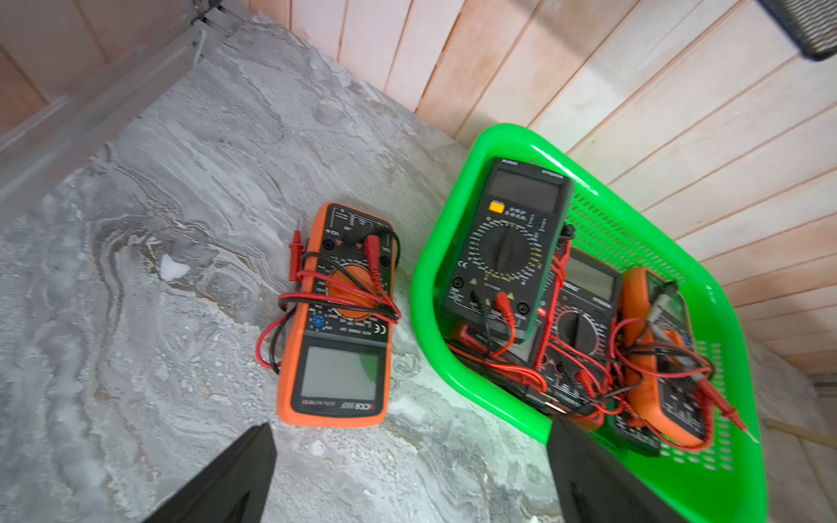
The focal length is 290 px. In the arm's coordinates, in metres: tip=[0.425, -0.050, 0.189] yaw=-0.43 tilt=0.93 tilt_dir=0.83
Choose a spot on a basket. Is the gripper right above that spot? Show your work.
Basket: pixel (710, 483)
Spot straight below the gripper: (341, 416)
Gap right in the picture ≈ 0.345 m
Gap up in the picture ≈ -0.061 m
Picture right, in the arm's axes = (cos(yaw), sin(yaw)) = (cos(-0.43), sin(-0.43)) = (0.909, -0.417)
Picture up, in the arm's axes = (-sin(yaw), cos(yaw)) = (0.417, 0.909)
Move = gap right × picture right + gap up × picture up = 0.345 × (0.909, -0.417) + (-0.061) × (0.417, 0.909) = (0.288, -0.199) m
New position = tip + move = (0.425, -0.050) + (0.288, -0.199) = (0.713, -0.249) m
Length of the move = √(0.288² + (-0.199)²) = 0.350 m
Lined up (within 0.02 m)? 0.350 ≥ 0.02, so no
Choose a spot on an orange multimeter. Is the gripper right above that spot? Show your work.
Orange multimeter: pixel (338, 347)
Spot straight below the gripper: (341, 416)
Gap right in the picture ≈ -0.006 m
Gap up in the picture ≈ 0.044 m
Picture right, in the arm's axes = (cos(yaw), sin(yaw)) = (cos(-0.43), sin(-0.43)) = (0.909, -0.417)
Picture up, in the arm's axes = (-sin(yaw), cos(yaw)) = (0.417, 0.909)
Move = gap right × picture right + gap up × picture up = -0.006 × (0.909, -0.417) + 0.044 × (0.417, 0.909) = (0.013, 0.042) m
New position = tip + move = (0.425, -0.050) + (0.013, 0.042) = (0.438, -0.008) m
Length of the move = √(0.013² + 0.042²) = 0.044 m
Lined up (within 0.02 m)? 0.044 ≥ 0.02, so no
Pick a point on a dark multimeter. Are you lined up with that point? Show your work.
Dark multimeter: pixel (504, 258)
Spot straight below the gripper: (341, 416)
Gap right in the picture ≈ 0.118 m
Gap up in the picture ≈ 0.111 m
Picture right, in the arm's axes = (cos(yaw), sin(yaw)) = (cos(-0.43), sin(-0.43)) = (0.909, -0.417)
Picture up, in the arm's axes = (-sin(yaw), cos(yaw)) = (0.417, 0.909)
Move = gap right × picture right + gap up × picture up = 0.118 × (0.909, -0.417) + 0.111 × (0.417, 0.909) = (0.154, 0.052) m
New position = tip + move = (0.425, -0.050) + (0.154, 0.052) = (0.579, 0.002) m
Length of the move = √(0.154² + 0.052²) = 0.163 m
Lined up (within 0.02 m)? 0.163 ≥ 0.02, so no
